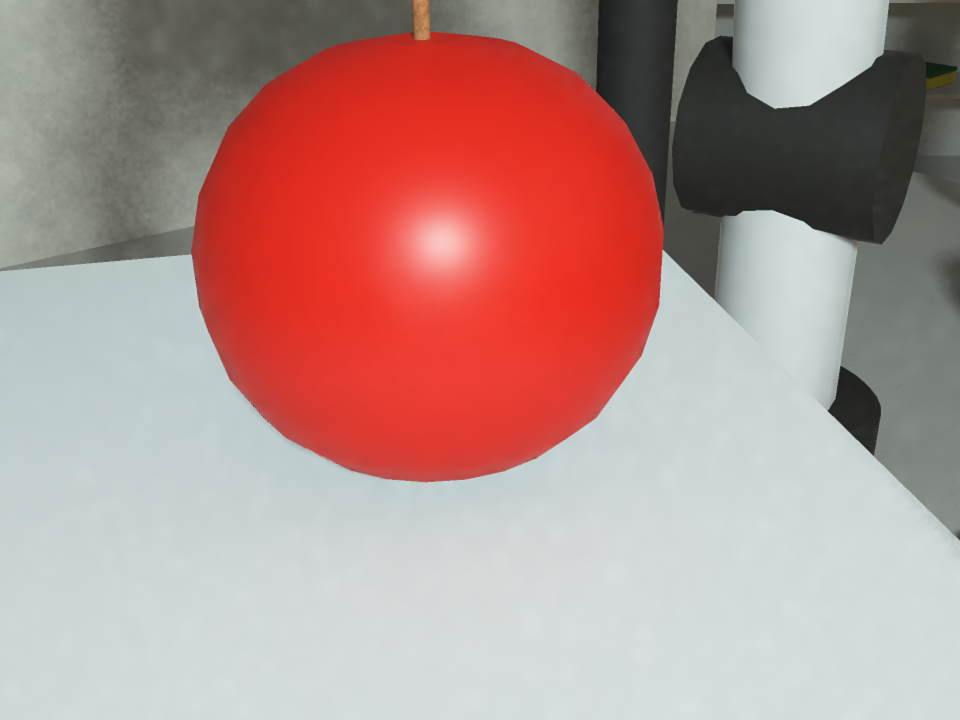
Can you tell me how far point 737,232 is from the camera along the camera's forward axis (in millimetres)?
581

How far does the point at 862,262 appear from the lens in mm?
914

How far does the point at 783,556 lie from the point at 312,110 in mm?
92

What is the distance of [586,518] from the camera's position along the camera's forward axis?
167mm

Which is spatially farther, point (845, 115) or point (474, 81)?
point (845, 115)

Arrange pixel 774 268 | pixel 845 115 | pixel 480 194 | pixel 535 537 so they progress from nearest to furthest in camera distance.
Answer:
pixel 480 194
pixel 535 537
pixel 845 115
pixel 774 268

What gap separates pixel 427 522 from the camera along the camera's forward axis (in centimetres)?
16.7

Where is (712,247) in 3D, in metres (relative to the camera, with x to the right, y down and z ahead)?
(0.203, -0.098, 0.951)

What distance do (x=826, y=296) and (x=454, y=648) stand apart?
482mm

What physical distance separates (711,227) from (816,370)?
41.8 cm

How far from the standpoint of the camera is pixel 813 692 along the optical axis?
13.4 cm

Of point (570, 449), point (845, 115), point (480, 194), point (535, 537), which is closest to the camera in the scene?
point (480, 194)

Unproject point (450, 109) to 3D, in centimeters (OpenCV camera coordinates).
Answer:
(-0.4, -3.3, 14.3)

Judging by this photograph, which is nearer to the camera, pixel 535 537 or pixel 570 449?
pixel 535 537

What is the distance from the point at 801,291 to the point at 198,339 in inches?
16.45

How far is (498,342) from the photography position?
0.466 ft

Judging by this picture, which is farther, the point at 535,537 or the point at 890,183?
the point at 890,183

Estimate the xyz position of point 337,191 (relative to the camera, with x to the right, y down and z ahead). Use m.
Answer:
(-0.018, -0.022, 0.139)

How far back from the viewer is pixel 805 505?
0.556ft

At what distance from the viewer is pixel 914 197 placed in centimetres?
106.3

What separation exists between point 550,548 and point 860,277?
78.9cm

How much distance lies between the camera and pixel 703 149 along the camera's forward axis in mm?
556

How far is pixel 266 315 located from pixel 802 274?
471 millimetres
